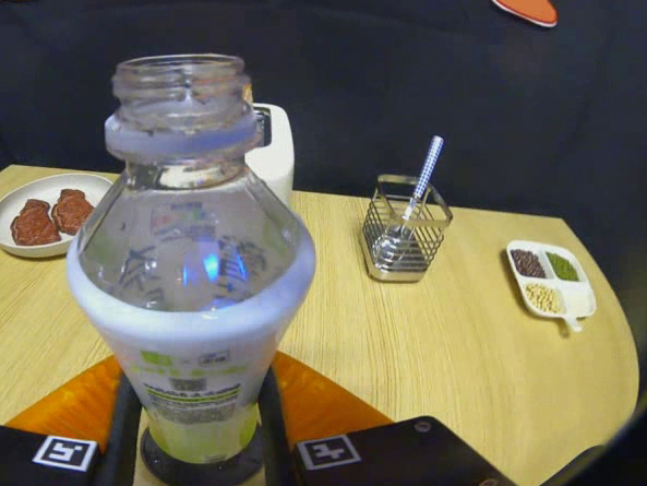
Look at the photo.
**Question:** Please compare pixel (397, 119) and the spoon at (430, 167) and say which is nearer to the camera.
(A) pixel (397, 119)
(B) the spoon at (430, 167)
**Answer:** (B) the spoon at (430, 167)

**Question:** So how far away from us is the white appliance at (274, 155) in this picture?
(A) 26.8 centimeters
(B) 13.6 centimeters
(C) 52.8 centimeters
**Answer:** (A) 26.8 centimeters

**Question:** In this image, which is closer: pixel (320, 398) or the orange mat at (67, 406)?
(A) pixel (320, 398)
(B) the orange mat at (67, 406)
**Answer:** (B) the orange mat at (67, 406)

